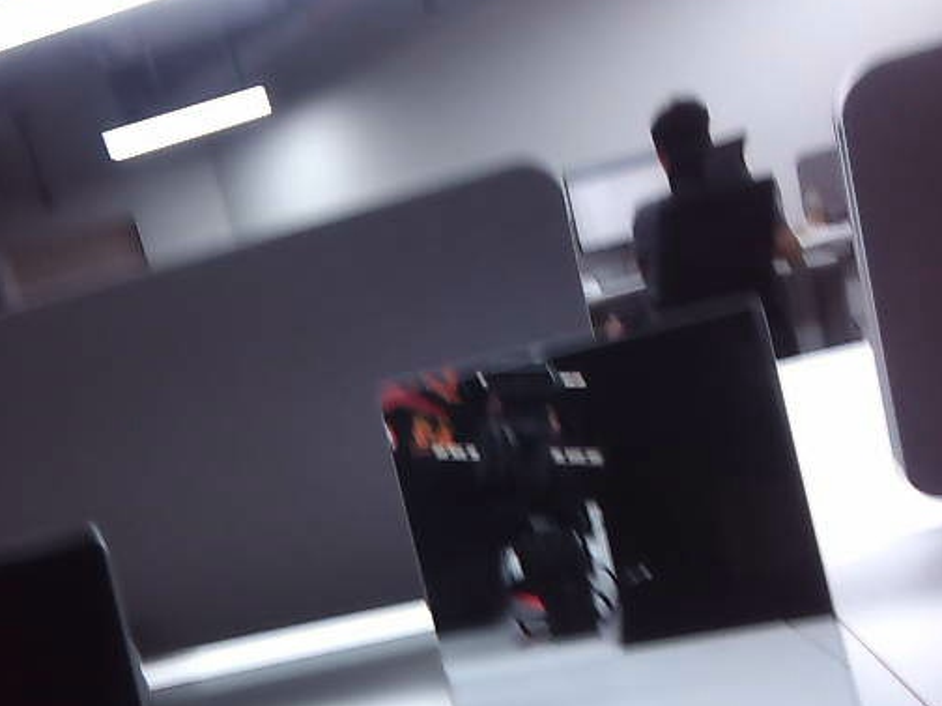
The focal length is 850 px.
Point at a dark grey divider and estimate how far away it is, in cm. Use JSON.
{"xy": [187, 408], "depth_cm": 70.8}
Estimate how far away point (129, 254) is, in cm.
617.2
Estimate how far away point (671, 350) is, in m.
0.419
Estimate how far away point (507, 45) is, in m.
5.236
